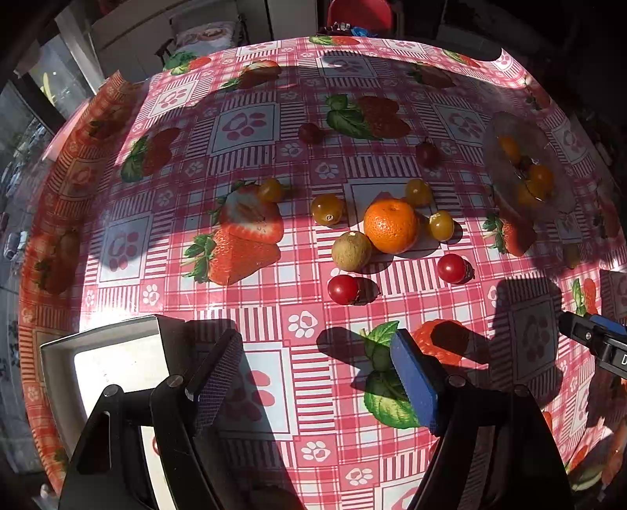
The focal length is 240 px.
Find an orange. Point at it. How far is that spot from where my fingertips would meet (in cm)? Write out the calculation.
Where the fingertips would meet: pixel (315, 330), depth ≈ 13.1 cm
Orange: pixel (390, 222), depth ≈ 14.4 cm
Ahead = object depth - fingertip depth = 14.4 - 13.1 = 1.3 cm
Right of the fingertips ≈ 4.7 cm
Down from the fingertips ≈ -6.3 cm
Distance = √(ahead² + right² + down²) = √(1.3² + 4.7² + (-6.3)²) = 8.0 cm
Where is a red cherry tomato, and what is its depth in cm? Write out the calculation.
Location: (343, 285)
Edges: (327, 289), (358, 289)
Apparent size = 358 - 327 = 31 px
Physical size ≈ 2.0 cm
Distance from the camera = focal length × physical size / apparent size = 240 × 2.0 / 31 = 15.5 cm
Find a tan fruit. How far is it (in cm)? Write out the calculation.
Location: (351, 250)
Edges: (335, 263), (367, 238)
Apparent size = √((367 - 335)² + (263 - 238)²) = 41 px
Physical size ≈ 2.6 cm
Distance from the camera = focal length × physical size / apparent size = 240 × 2.6 / 41 = 15.2 cm
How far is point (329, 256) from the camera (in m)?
0.173
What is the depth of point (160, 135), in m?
0.223
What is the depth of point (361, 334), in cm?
15.7
